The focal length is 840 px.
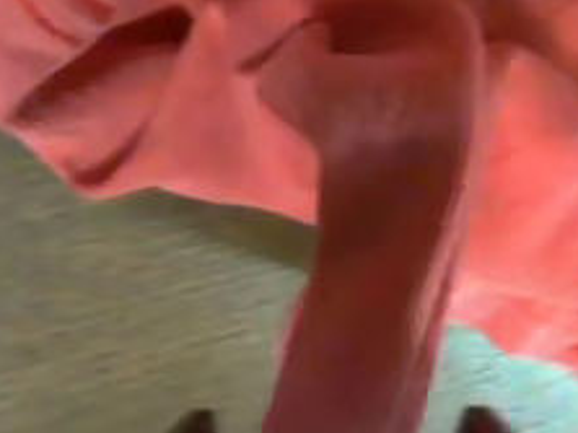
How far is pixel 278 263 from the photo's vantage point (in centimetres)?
16.8

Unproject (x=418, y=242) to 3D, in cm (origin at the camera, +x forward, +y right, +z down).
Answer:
(10.1, 1.6, 0.3)

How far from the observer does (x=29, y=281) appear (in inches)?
6.15

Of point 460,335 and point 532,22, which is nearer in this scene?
point 532,22

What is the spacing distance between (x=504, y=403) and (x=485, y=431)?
0.127 metres

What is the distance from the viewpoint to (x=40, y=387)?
16.8cm

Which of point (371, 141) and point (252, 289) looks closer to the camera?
point (371, 141)

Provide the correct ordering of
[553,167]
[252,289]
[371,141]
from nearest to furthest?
[371,141], [553,167], [252,289]

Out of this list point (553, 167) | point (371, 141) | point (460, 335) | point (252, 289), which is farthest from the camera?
point (460, 335)

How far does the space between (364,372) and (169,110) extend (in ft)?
0.168

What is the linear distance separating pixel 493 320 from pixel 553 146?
0.175 feet

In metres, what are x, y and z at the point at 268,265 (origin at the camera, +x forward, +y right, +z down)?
(0.168, -0.004, 0.009)

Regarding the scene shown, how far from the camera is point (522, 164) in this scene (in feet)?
0.457

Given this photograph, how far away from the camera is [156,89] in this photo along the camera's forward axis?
12.5 centimetres

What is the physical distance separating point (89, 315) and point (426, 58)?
0.087 m

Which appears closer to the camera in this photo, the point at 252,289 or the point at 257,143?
the point at 257,143

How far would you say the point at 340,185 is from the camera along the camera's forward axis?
0.347 feet

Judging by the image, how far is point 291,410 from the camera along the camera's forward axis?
0.097 metres

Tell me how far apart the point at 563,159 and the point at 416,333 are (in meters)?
0.059

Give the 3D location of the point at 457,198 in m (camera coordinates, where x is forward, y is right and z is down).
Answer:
(0.103, 0.021, -0.002)

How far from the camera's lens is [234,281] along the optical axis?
168 mm

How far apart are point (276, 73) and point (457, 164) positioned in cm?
2.8

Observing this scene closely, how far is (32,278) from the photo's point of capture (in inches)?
6.15
